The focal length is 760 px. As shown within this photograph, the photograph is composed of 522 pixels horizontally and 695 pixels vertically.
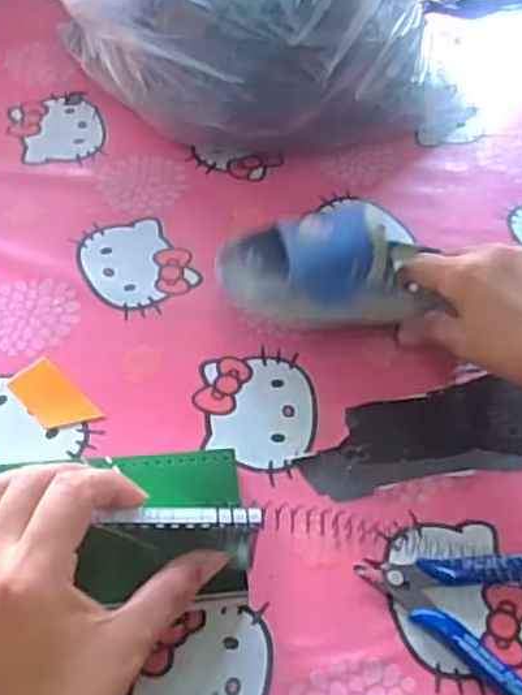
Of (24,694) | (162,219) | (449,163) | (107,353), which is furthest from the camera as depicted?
(449,163)

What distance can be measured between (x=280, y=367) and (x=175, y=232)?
13.7 cm

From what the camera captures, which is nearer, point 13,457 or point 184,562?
point 184,562

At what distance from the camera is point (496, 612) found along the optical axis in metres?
0.409

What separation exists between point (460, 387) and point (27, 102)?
1.365 feet

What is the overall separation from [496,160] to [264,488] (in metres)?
0.347

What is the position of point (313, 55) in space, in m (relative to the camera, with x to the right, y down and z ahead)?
(0.036, -0.202, 0.514)

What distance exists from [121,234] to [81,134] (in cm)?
11.5

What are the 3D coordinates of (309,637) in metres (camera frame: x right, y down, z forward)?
(0.024, 0.146, 0.395)

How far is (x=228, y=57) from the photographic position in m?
0.506

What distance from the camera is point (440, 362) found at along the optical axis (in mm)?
502

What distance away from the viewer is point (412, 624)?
0.401 meters

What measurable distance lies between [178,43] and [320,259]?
7.52 inches

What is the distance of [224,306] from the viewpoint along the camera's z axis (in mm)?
512

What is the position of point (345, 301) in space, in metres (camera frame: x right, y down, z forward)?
(0.051, -0.028, 0.456)

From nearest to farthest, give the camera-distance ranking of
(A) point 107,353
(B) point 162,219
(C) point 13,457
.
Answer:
1. (C) point 13,457
2. (A) point 107,353
3. (B) point 162,219

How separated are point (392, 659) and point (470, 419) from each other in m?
0.155

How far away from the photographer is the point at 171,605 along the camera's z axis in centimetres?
31.7

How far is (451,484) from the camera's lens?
1.469 feet

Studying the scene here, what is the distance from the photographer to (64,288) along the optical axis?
513 mm

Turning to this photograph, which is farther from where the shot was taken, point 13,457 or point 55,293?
point 55,293

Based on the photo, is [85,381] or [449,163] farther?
[449,163]

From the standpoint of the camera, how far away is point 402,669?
0.391 meters
